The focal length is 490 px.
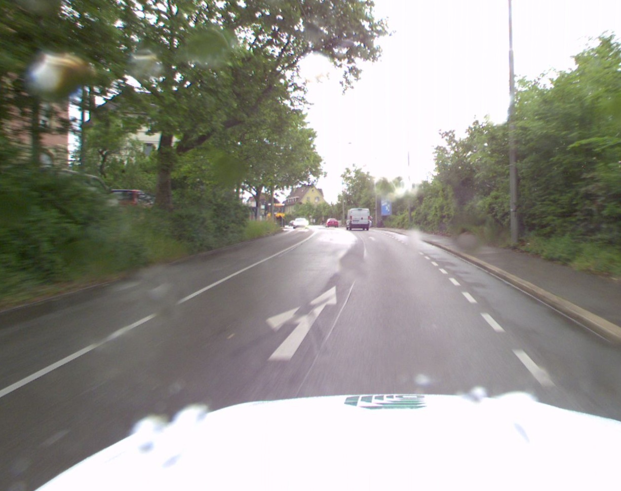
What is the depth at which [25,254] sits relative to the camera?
35.7 ft

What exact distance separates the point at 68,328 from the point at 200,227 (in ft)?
42.7

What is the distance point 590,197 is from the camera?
1199 centimetres

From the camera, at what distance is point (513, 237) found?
54.3 ft

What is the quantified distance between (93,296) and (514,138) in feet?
40.9

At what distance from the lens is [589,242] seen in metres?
11.4

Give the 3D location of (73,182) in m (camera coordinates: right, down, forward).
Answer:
(-5.31, -1.47, 12.08)

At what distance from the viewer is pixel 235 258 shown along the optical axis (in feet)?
58.6

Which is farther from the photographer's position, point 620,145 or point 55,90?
point 55,90

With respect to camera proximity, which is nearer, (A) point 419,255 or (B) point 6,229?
(B) point 6,229

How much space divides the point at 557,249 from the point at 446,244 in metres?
8.01

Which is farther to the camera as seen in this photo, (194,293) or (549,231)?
(549,231)

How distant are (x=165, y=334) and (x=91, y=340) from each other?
0.91 meters

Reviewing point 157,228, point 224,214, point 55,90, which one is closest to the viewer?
point 55,90

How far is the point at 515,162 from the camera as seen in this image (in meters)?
16.2

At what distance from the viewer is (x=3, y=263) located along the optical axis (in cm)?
1058

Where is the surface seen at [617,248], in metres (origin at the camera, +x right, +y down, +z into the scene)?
(6.95, 0.07, 10.25)

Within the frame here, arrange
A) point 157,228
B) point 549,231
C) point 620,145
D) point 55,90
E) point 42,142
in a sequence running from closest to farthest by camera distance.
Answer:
point 620,145 → point 55,90 → point 42,142 → point 549,231 → point 157,228

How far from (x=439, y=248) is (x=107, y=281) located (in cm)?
1250

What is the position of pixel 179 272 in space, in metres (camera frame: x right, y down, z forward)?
(-3.50, 0.69, 14.37)

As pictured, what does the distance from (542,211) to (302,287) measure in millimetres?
9199

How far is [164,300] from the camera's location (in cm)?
931

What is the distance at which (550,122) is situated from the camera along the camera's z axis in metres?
12.8
